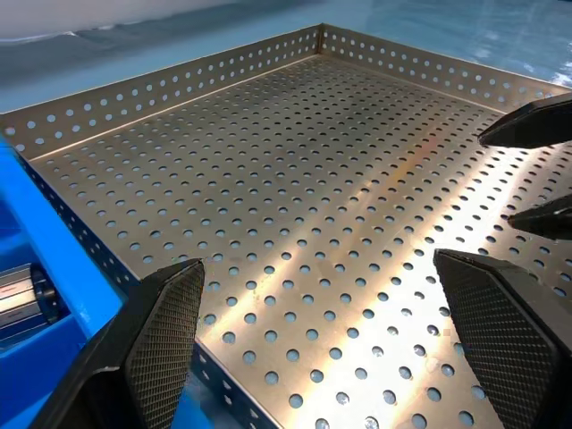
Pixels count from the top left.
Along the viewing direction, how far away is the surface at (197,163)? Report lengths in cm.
29.1 centimeters.

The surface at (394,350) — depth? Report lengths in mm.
182 millimeters.

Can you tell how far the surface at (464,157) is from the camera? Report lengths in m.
0.312 meters.

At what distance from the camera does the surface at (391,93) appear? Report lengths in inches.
15.9 inches.

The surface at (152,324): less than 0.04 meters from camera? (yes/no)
No.

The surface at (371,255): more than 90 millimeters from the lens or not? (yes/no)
Yes.

